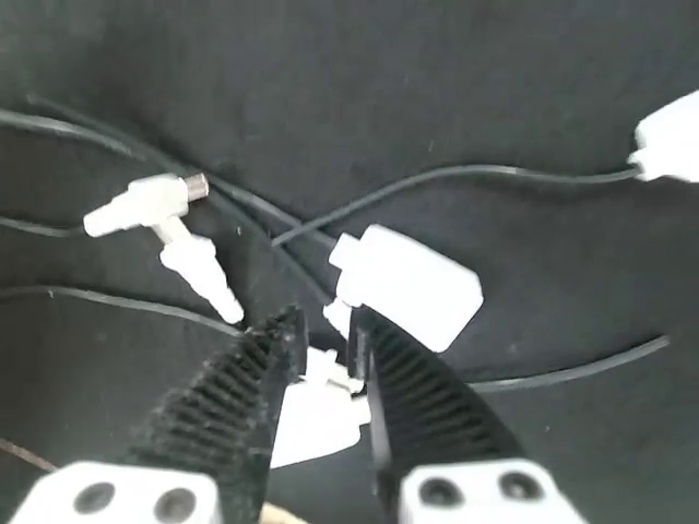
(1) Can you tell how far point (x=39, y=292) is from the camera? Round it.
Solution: 21 cm
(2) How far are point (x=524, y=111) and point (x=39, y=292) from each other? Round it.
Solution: 21 cm
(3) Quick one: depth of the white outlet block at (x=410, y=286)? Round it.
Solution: 18 cm
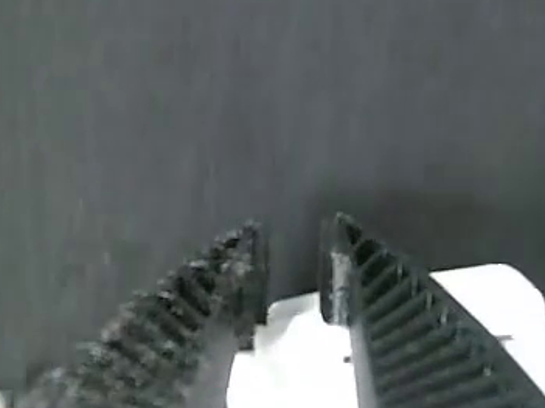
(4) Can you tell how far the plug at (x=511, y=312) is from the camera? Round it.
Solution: 13 cm
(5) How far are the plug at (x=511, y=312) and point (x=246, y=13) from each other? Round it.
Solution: 7 cm
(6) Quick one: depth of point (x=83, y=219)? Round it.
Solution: 14 cm
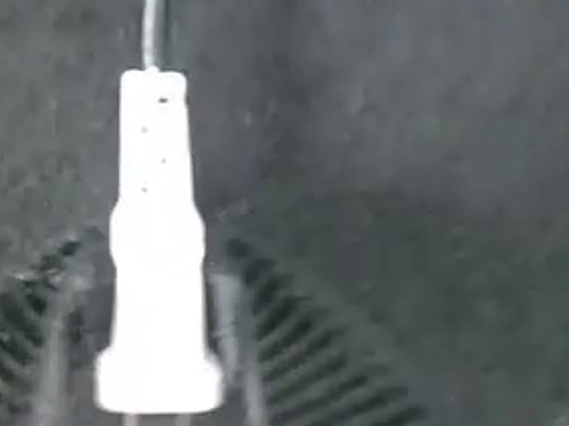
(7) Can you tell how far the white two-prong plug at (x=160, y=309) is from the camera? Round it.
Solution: 11 cm
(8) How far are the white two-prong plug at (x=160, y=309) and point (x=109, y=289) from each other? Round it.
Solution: 1 cm
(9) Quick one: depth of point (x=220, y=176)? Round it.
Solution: 14 cm
